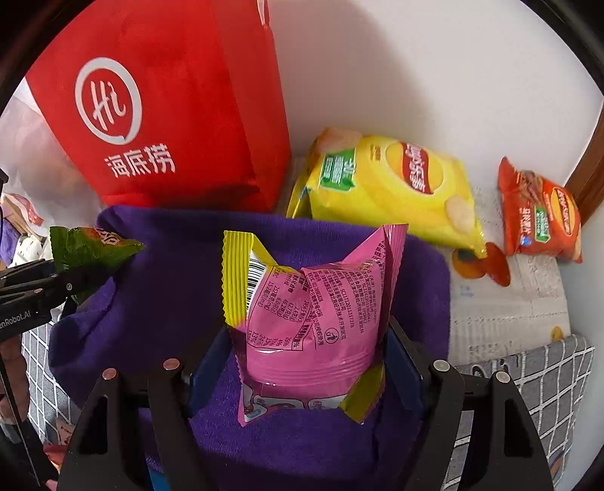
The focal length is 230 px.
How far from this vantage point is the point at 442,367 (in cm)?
6.7

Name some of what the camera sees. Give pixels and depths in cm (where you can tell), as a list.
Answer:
- red bag [158, 113]: 11.3 cm
- pink packet [317, 302]: 8.7 cm
- worktop [510, 302]
- yellow chip bag [396, 181]: 18.4 cm
- orange packet [540, 215]

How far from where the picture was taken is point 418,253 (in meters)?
0.16

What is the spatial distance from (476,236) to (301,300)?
19.3 cm

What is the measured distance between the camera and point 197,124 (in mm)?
123

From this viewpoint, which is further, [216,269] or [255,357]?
[216,269]

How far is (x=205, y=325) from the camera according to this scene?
173 mm

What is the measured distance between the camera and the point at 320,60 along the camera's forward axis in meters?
0.17

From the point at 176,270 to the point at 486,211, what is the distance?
14.15 inches

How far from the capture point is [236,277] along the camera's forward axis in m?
0.09

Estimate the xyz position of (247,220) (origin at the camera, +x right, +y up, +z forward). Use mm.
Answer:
(-47, 30, 181)

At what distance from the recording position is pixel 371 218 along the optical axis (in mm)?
182

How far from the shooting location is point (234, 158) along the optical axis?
0.484 feet

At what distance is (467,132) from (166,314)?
37.7 centimetres

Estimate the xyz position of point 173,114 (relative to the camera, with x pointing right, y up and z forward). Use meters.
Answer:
(-0.089, 0.095, 0.115)

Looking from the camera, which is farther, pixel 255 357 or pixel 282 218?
pixel 282 218

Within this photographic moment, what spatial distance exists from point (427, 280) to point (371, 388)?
8.9 cm

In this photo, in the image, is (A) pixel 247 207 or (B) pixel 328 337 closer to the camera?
(B) pixel 328 337
